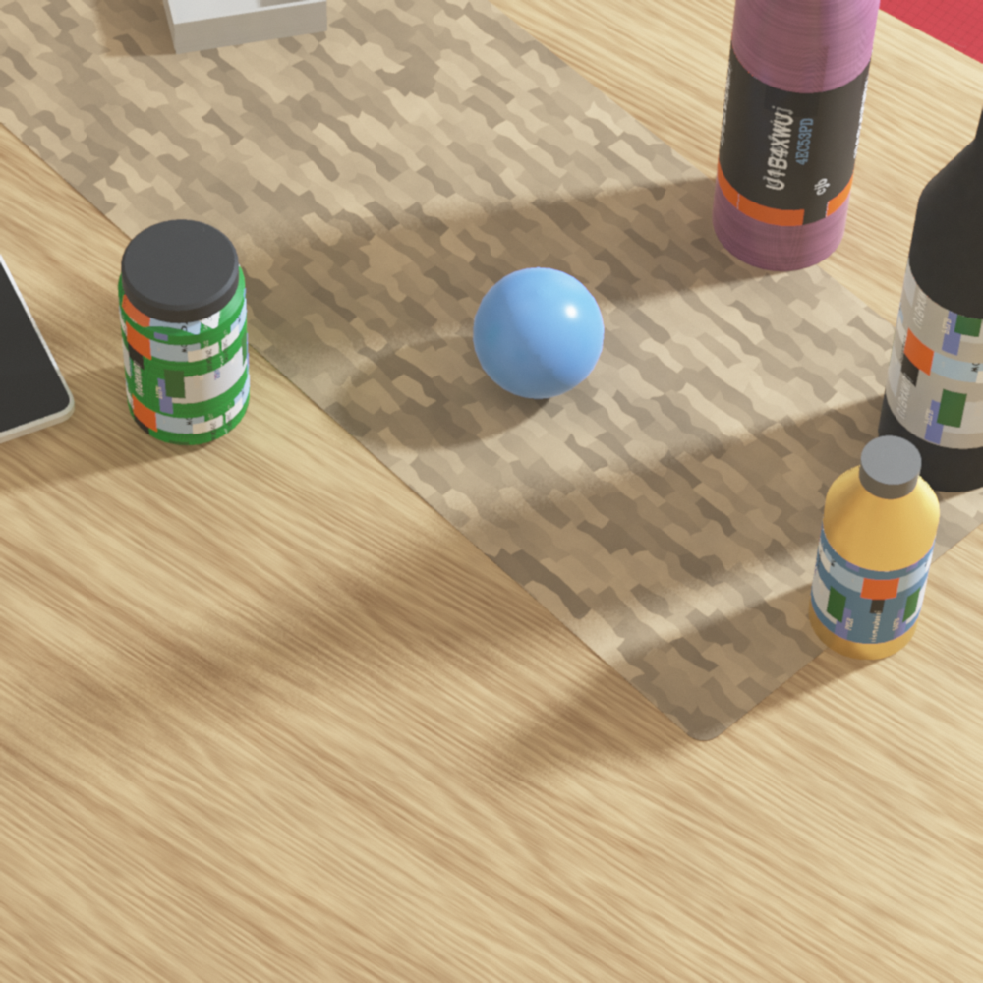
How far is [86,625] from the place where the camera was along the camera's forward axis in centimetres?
200.6

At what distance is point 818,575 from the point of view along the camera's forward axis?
1980 mm

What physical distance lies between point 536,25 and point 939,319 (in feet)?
1.347

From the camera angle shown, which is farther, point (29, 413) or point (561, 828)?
point (29, 413)

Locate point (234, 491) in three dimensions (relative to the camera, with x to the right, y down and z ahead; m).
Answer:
(-0.138, 0.000, 2.060)

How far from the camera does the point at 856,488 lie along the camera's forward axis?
1.924 m

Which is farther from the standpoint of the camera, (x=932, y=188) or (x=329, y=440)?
(x=329, y=440)

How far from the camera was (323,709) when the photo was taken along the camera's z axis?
1.979m

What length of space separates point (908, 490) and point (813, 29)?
10.23 inches

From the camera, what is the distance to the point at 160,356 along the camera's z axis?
6.589 feet

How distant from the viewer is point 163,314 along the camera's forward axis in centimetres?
198.3

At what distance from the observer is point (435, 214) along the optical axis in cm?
217.5

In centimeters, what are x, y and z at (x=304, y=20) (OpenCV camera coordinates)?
(-11.0, -27.6, 224.3)

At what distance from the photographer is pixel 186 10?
2.258m

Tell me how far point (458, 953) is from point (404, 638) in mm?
189

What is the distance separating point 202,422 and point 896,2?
1.537 m

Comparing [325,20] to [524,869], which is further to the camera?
[325,20]
